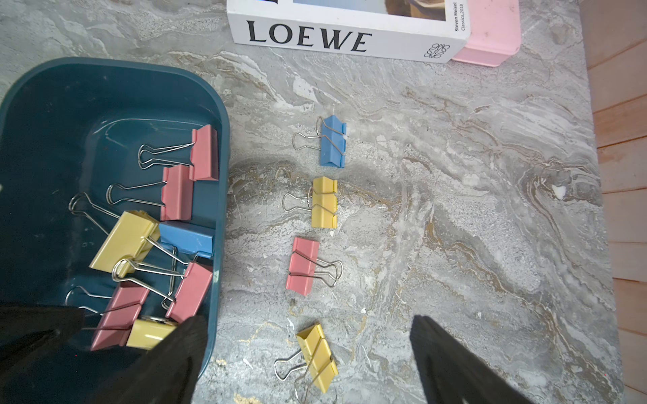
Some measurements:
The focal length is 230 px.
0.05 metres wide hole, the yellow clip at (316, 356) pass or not Yes.
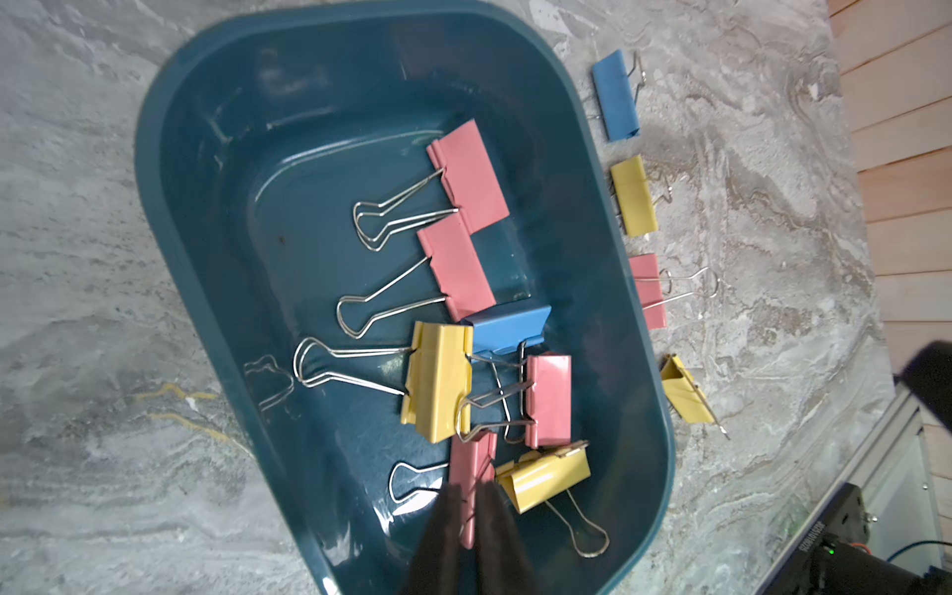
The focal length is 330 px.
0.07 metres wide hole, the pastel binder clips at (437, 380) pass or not Yes.
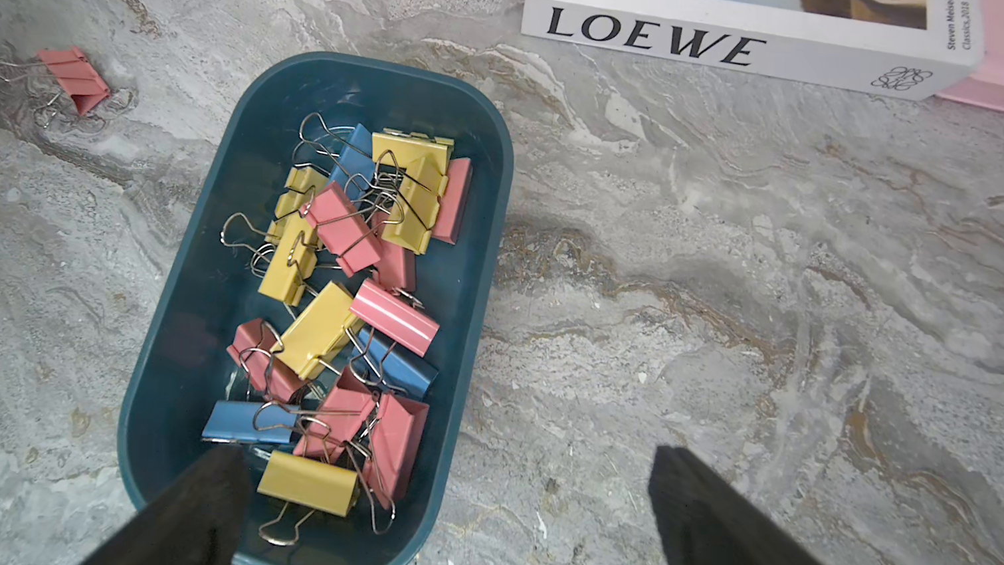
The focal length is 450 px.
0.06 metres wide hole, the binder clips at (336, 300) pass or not Yes.
